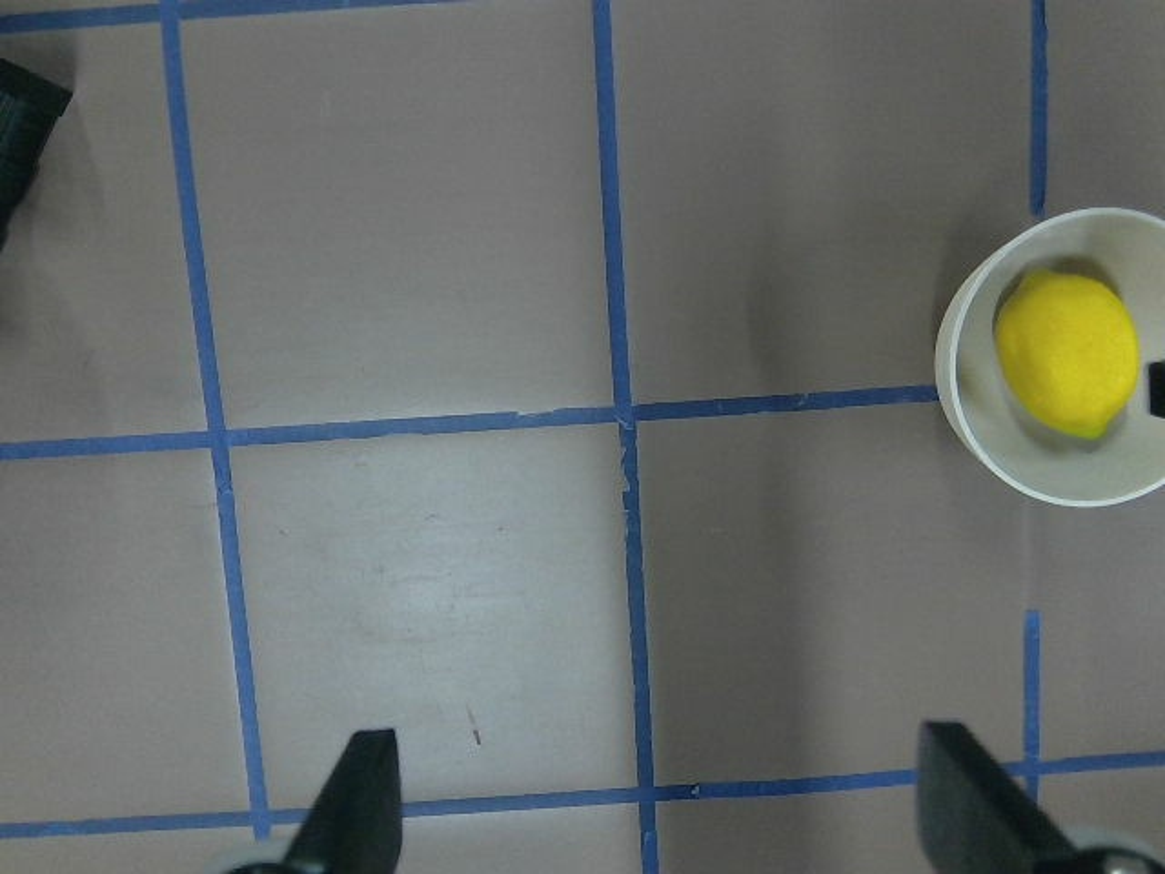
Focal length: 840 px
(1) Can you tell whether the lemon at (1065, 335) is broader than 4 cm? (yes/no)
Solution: yes
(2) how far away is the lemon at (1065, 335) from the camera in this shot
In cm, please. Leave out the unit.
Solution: 44.0
